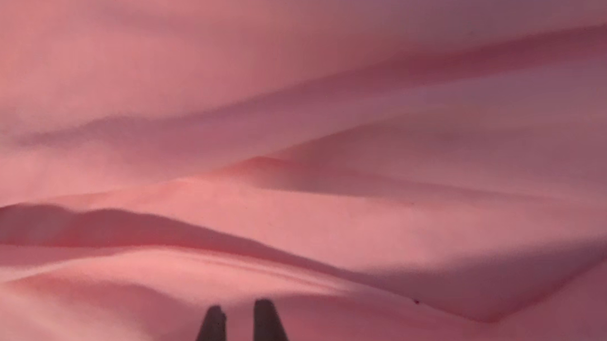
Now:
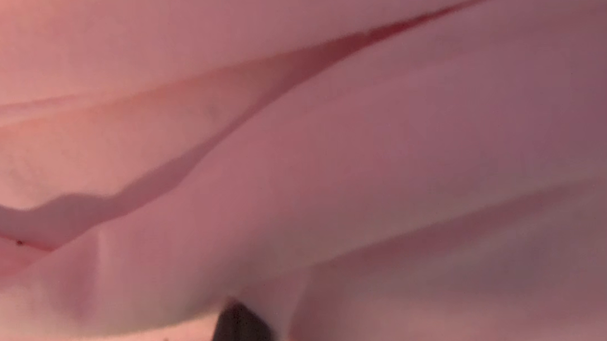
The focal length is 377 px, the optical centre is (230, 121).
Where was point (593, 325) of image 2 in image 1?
out of view
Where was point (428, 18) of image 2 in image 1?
out of view
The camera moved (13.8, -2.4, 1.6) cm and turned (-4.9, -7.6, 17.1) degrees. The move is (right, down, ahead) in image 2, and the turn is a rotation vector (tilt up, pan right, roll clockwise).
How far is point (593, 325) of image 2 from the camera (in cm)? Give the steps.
Same point in image 1: out of view, so can't triangulate
Estimated depth ≈ 7.3 cm
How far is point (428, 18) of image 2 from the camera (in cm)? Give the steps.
Same point in image 1: out of view, so can't triangulate
Estimated depth ≈ 6.4 cm
